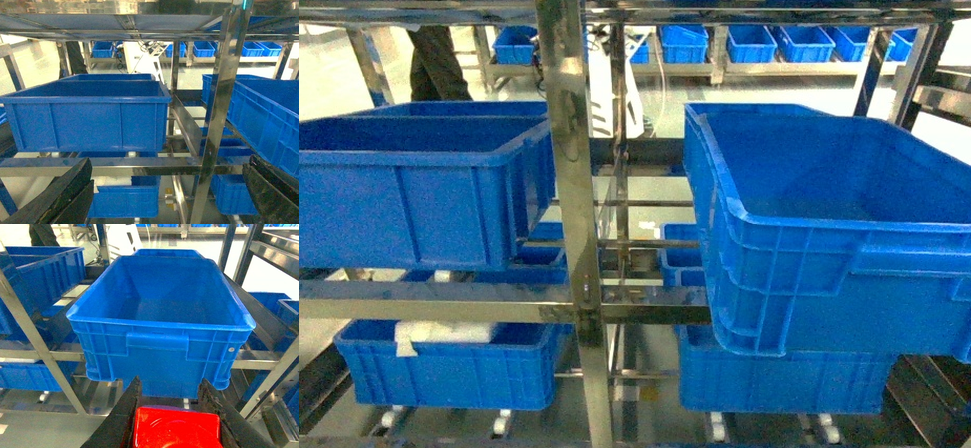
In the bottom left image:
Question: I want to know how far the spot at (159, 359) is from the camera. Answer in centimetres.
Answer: Around 34.2 cm

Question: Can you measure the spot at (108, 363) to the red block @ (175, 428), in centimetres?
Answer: Around 30.8 cm

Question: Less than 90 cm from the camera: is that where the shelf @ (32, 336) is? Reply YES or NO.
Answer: YES

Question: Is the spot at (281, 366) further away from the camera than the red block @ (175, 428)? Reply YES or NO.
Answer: YES

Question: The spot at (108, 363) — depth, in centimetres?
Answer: Around 35.8 cm

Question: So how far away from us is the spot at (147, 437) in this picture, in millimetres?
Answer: Around 64 mm

